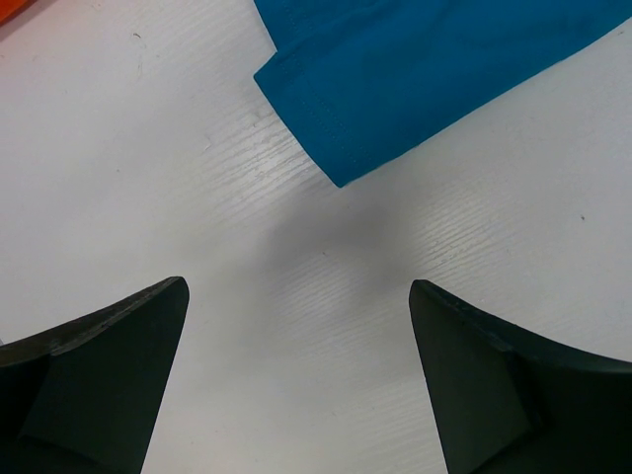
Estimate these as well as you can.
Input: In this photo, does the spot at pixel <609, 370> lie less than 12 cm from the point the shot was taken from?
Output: Yep.
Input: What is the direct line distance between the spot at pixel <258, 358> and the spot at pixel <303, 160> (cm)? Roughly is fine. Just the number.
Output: 12
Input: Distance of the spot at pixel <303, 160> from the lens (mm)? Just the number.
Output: 207
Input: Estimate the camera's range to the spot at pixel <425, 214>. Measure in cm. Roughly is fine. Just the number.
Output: 20
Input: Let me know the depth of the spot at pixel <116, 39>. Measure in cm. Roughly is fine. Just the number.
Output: 20
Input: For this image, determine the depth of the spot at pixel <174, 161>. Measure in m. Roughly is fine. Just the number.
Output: 0.22
